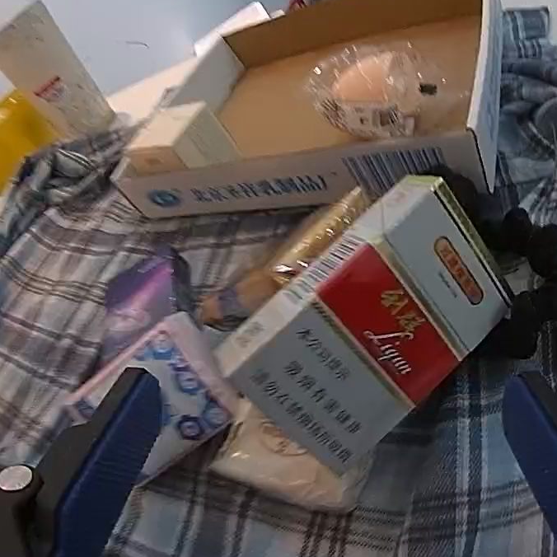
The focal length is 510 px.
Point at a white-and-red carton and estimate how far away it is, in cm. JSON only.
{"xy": [353, 344], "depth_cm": 15.1}
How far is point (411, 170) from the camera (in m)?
0.23
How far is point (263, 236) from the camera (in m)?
0.29
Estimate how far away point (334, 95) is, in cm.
27.0
